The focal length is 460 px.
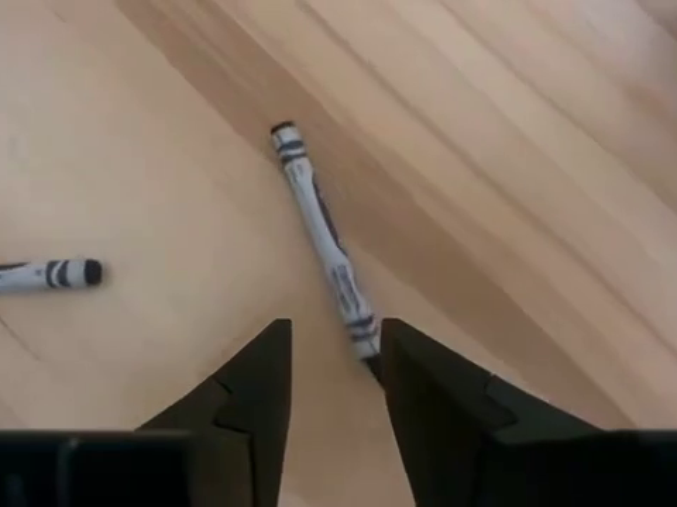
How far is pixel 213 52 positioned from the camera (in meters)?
0.16

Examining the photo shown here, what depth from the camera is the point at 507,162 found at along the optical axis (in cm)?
16.6

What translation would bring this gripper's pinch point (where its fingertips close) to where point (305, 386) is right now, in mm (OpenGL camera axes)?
(-12, -23, -34)

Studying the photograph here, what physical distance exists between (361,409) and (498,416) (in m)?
0.09

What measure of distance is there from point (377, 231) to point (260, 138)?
0.168 feet

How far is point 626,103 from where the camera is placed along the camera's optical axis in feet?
0.58

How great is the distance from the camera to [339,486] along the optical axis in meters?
0.14

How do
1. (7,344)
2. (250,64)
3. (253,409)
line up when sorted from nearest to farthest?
(253,409) < (7,344) < (250,64)

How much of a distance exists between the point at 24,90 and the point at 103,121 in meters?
0.03

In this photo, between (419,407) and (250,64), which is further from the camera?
(250,64)

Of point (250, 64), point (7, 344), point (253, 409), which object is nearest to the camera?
point (253, 409)

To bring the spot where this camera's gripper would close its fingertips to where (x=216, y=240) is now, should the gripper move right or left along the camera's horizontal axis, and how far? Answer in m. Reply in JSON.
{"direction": "left", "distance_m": 0.041}

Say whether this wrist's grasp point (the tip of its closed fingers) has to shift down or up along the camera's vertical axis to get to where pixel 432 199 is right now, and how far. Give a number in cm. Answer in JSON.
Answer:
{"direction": "up", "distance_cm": 3.8}

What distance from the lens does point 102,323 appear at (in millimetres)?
139

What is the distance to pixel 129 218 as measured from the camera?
0.479ft

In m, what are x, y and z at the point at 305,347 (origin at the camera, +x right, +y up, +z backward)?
(-0.011, -0.030, -0.146)

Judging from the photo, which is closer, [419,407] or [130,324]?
[419,407]

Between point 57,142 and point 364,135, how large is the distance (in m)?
0.10

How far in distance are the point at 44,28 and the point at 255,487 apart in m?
0.17

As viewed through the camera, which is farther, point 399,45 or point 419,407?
point 399,45

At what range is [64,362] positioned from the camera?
5.34 inches

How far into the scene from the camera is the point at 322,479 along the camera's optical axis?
0.14 metres

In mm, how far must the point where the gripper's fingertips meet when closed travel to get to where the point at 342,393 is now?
43

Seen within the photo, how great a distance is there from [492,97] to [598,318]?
84 millimetres

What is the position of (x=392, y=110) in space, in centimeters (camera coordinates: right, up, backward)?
(1.9, 5.0, -16.4)

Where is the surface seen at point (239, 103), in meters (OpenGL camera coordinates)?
(-0.035, 0.052, -0.158)

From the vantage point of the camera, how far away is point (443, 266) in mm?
156
